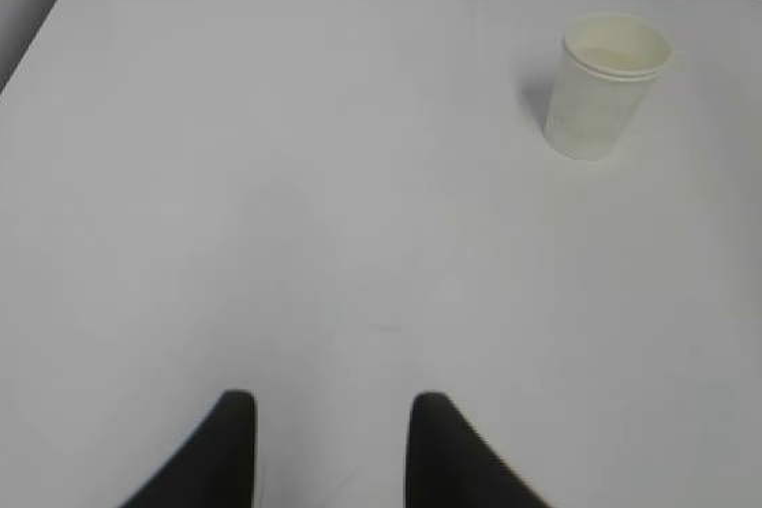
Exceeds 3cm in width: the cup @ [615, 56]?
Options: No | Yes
Yes
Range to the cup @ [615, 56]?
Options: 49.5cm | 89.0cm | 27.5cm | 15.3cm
49.5cm
